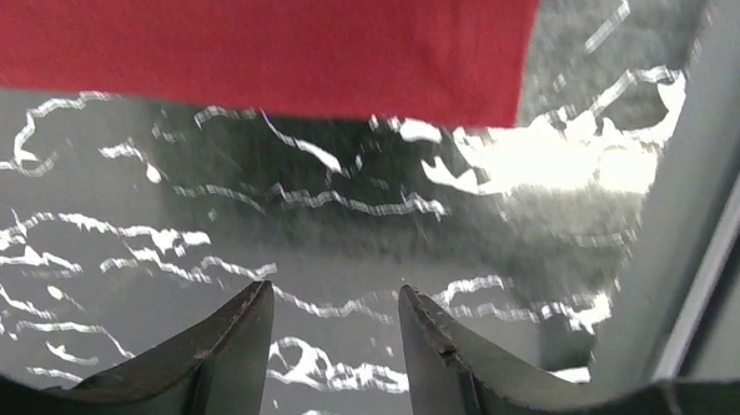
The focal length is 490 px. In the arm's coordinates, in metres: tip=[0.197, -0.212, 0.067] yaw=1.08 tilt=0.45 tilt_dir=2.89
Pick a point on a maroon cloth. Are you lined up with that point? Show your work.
Maroon cloth: at (288, 24)
Going straight down, the gripper lands at: (354, 225)
Error right in the picture ≈ -0.022 m
Error up in the picture ≈ 0.078 m
Picture right, in the arm's axes = (cos(yaw), sin(yaw)) = (cos(1.08), sin(1.08)) = (0.471, 0.882)
Picture up, in the arm's axes = (-sin(yaw), cos(yaw)) = (-0.882, 0.471)
Move = error right · picture right + error up · picture up = -0.022 · (0.471, 0.882) + 0.078 · (-0.882, 0.471) = (-0.079, 0.017) m
New position = tip + move = (0.197, -0.212) + (-0.079, 0.017) = (0.118, -0.195) m
Length of the move = √((-0.079)² + 0.017²) = 0.081 m
Lined up (within 0.02 m)? 0.081 ≥ 0.02, so no
